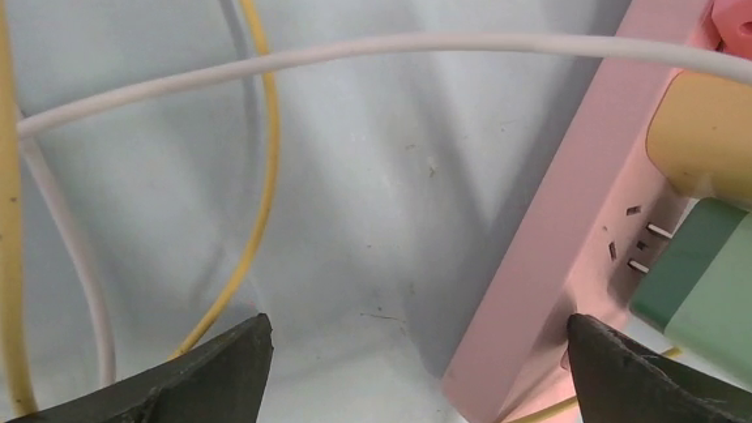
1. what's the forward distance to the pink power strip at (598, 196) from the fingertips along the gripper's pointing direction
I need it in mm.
19 mm
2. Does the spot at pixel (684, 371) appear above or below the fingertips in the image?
Below
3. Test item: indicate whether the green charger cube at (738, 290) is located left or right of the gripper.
Right
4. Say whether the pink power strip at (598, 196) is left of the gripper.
No
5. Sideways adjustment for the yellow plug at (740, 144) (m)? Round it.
0.08 m right
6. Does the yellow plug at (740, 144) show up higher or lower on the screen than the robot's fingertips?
Higher
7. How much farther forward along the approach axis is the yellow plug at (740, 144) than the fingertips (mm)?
12 mm
